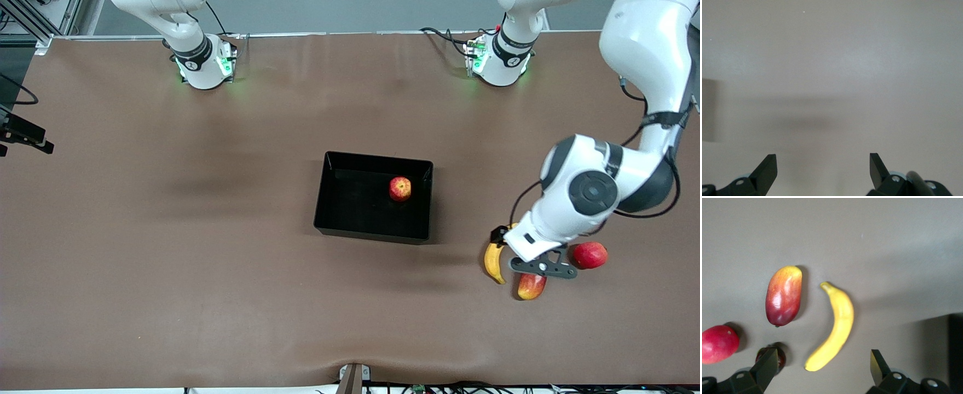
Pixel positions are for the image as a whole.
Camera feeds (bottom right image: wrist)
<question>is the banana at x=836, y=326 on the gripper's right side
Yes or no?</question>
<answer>yes</answer>
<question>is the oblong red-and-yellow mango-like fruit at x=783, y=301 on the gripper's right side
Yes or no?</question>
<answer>no</answer>
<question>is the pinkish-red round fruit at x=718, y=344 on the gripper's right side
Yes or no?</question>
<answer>no</answer>
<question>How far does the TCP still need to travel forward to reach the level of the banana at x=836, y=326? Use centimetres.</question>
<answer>approximately 13.7 cm</answer>
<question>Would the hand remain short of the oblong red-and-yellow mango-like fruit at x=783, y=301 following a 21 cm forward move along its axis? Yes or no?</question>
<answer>no</answer>
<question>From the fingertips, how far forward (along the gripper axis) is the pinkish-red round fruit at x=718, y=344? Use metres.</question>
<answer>approximately 0.143 m</answer>
